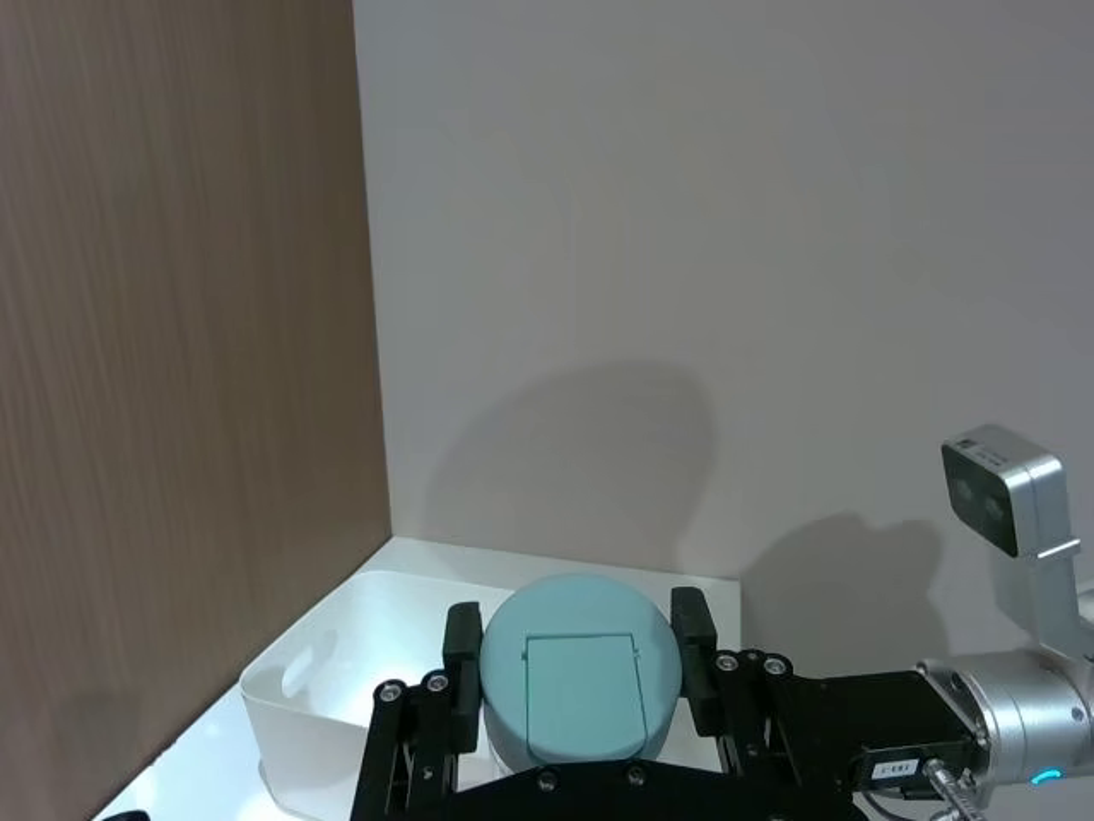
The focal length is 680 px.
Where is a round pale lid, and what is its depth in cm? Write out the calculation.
Position in the image: (576, 676)
Edge pixels: (481, 679), (679, 659)
Size in the image = sqrt((679 - 481)^2 + (679 - 659)^2) = 199 px
True size: about 4.8 cm
Depth = focal length * true size / size in the image = 680 * 4.8 / 199 = 16.4 cm
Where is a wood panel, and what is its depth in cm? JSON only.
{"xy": [173, 342], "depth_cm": 57.1}
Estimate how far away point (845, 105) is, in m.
0.679
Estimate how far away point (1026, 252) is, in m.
0.677
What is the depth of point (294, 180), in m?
0.709
